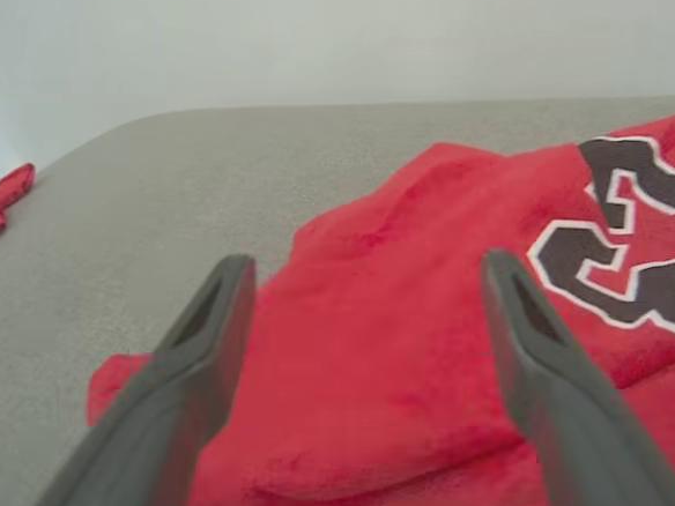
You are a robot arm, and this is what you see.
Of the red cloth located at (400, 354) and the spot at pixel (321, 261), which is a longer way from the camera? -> The spot at pixel (321, 261) is deeper.
